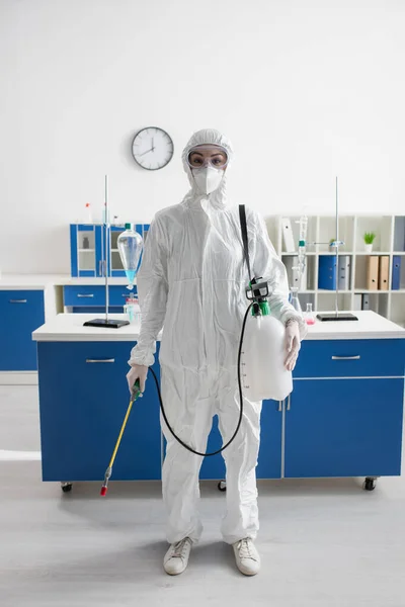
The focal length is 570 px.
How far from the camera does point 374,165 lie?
4809 mm

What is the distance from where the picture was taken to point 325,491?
256cm

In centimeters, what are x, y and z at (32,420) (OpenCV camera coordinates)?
(-103, 71, 346)

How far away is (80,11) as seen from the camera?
4566 millimetres

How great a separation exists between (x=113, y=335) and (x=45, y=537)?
83 cm

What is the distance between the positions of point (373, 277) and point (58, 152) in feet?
9.06

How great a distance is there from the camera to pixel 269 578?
6.29 feet

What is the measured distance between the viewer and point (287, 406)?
2.42 m

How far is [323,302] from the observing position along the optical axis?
4734mm

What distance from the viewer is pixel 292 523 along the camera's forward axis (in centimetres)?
228

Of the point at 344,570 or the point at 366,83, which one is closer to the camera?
the point at 344,570

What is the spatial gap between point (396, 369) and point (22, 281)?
2.86m

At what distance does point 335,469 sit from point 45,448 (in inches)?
49.3

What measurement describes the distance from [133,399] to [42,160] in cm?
337

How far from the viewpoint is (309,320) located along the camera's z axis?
8.36 ft

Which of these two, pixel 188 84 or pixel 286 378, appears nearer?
pixel 286 378

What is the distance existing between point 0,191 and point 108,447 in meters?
3.05

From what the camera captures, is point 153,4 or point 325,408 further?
point 153,4

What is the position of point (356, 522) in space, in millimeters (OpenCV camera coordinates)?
(620, 881, 2285)

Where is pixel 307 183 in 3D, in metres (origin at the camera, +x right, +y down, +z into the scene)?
(0.88, -1.01, 4.79)

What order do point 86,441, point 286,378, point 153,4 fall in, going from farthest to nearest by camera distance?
point 153,4 > point 86,441 > point 286,378

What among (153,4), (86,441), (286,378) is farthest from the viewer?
(153,4)

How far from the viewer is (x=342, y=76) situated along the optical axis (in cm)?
471
